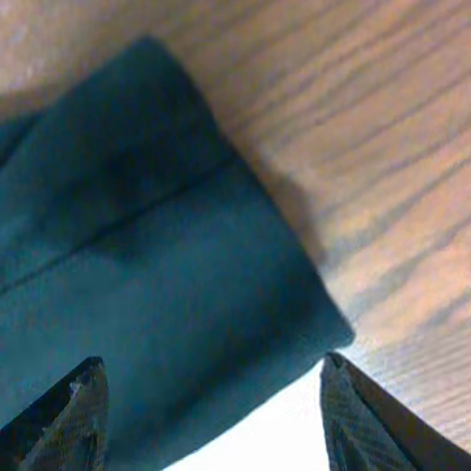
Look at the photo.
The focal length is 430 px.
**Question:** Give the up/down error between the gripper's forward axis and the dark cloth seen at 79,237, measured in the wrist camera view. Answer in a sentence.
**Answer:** Measured in the wrist cam image, the dark cloth seen at 79,237's vertical distance from the end effector's aim line is 0.4 inches up.

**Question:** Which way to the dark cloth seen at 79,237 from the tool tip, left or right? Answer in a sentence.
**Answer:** Aligning the TCP with the dark cloth seen at 79,237 requires a shift to the left.

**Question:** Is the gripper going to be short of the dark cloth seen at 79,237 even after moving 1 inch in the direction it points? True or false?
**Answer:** true

